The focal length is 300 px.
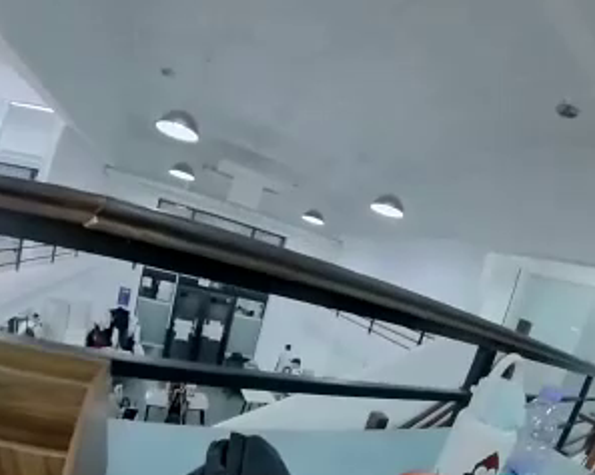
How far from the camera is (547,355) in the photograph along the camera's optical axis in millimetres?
856

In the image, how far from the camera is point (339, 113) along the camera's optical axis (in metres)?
4.556

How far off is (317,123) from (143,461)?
16.887ft

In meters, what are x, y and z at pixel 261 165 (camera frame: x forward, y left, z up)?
(6.791, 0.768, 1.537)

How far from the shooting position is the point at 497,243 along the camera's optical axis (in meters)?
3.943

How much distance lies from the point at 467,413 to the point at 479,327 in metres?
0.471

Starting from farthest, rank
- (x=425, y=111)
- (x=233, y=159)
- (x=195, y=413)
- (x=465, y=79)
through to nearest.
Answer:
(x=233, y=159) → (x=195, y=413) → (x=425, y=111) → (x=465, y=79)

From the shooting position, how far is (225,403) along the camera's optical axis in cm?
580.8

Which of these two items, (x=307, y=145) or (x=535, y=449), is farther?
(x=307, y=145)

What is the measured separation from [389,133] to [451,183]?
4.746 ft

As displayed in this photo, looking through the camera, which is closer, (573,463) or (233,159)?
(573,463)

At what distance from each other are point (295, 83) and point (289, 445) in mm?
4483

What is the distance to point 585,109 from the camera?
2383mm

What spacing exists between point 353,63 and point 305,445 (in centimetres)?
398.8

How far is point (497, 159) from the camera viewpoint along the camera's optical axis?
3984 millimetres

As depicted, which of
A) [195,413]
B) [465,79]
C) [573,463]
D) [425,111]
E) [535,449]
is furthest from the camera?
[195,413]

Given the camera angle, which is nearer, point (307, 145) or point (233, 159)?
point (307, 145)

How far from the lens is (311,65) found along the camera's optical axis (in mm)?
3773

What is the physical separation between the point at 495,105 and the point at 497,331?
3472mm

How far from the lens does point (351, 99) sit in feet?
13.691

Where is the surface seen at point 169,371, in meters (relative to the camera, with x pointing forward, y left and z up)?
(0.451, 0.215, -0.203)

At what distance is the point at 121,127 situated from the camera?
5.630 m

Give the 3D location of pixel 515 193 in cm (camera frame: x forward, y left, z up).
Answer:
(399.4, -318.6, 86.2)
